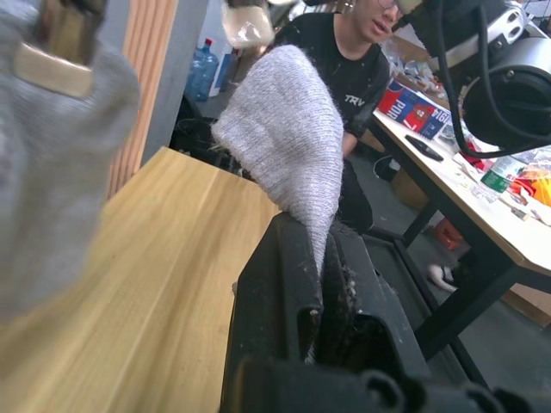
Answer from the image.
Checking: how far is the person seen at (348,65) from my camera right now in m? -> About 1.018 m
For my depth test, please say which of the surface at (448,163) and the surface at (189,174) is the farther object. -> The surface at (448,163)
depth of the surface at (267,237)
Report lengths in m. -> About 0.076 m
